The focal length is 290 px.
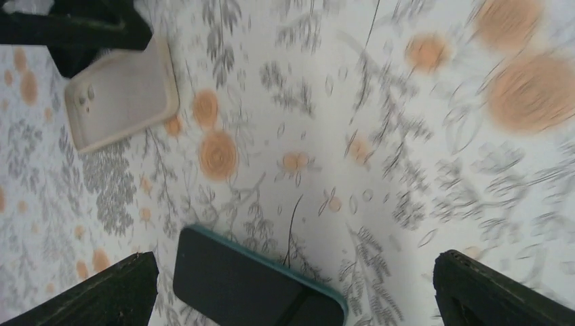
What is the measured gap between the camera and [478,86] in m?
0.16

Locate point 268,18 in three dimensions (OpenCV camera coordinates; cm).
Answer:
(-1.4, -10.2, 20.9)

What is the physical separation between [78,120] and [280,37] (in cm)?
25.3

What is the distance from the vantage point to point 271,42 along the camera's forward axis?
0.21 metres

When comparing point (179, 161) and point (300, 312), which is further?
point (179, 161)

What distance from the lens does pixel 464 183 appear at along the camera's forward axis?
16.2 cm

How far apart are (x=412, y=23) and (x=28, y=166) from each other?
0.46 m

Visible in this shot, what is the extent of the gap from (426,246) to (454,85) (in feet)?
0.31

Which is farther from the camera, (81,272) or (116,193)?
(81,272)

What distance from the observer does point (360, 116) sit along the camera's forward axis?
185 millimetres

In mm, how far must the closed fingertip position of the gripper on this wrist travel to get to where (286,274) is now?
121

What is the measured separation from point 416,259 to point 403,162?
0.06 metres

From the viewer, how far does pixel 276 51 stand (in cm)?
20.8

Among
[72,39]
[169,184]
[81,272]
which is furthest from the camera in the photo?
[81,272]

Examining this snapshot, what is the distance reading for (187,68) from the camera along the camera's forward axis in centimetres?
24.5

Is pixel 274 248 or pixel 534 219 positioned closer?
pixel 534 219

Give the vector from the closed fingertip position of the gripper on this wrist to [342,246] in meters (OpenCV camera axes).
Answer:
(0.034, 0.021, 0.099)

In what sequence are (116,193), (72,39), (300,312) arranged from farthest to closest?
1. (116,193)
2. (300,312)
3. (72,39)

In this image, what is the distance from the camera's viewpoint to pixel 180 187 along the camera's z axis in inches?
10.11

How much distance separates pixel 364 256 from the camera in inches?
7.43

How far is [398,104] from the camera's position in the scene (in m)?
0.17

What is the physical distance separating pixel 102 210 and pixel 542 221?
1.203ft

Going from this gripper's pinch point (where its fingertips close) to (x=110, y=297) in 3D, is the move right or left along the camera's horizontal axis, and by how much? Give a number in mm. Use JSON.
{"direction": "left", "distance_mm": 46}

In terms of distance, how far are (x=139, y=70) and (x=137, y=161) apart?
3.35 inches

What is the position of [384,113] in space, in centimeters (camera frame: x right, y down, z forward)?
(5.8, -3.0, 17.8)

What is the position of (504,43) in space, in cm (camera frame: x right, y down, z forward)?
(11.2, -6.1, 15.0)

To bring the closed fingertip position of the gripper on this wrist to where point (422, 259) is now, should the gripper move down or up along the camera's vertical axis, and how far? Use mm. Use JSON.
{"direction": "down", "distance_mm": 23}
